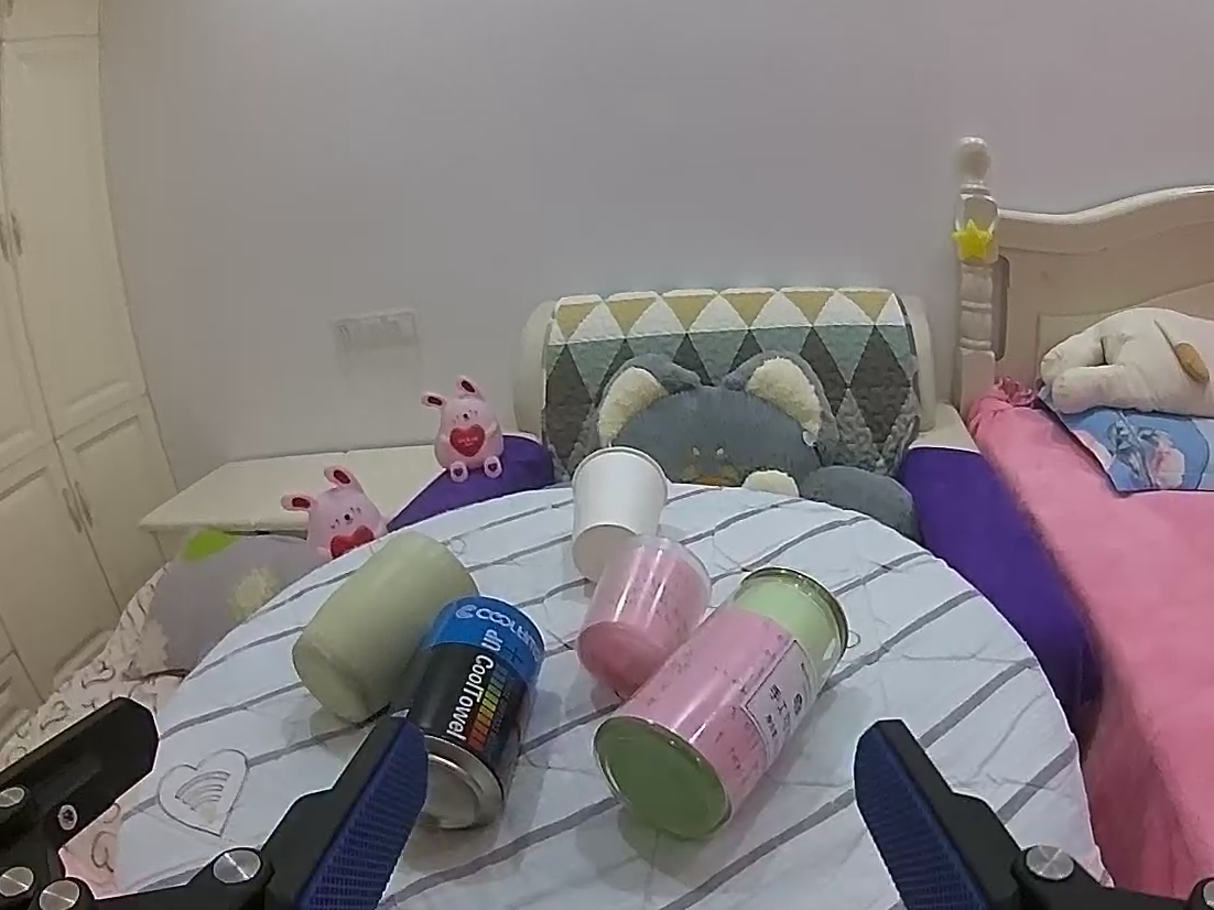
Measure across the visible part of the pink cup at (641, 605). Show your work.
Real size ~ 8.5 cm
Edges: (588, 670), (688, 551)
Apparent size = sqrt((688 - 588)**2 + (670 - 551)**2) = 155 px
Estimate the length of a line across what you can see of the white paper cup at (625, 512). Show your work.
Real size ~ 6.1 cm
Edges: (573, 513), (660, 512)
Apparent size = sqrt((660 - 573)**2 + (513 - 512)**2) = 87 px
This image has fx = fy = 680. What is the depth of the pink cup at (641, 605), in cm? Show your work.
Distance = focal length * real size / apparent size = 680 * 8.5 / 155 = 37.3 cm
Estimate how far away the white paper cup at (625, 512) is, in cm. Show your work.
Distance = focal length * real size / apparent size = 680 * 6.1 / 87 = 47.7 cm
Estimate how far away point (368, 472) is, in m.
1.485
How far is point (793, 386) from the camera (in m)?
1.027
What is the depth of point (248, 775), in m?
0.319
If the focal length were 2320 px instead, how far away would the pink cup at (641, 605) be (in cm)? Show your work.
Distance = focal length * real size / apparent size = 2320 * 8.5 / 155 = 127.2 cm
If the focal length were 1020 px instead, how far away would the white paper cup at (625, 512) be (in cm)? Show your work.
Distance = focal length * real size / apparent size = 1020 * 6.1 / 87 = 71.5 cm
